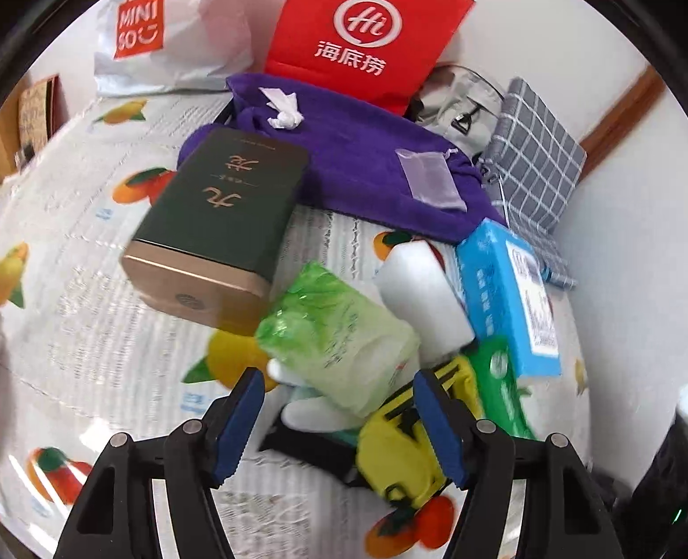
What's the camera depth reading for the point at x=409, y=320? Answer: 16.5 centimetres
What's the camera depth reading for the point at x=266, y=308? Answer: 13.3 centimetres
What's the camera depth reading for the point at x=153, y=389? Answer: 12.2 centimetres
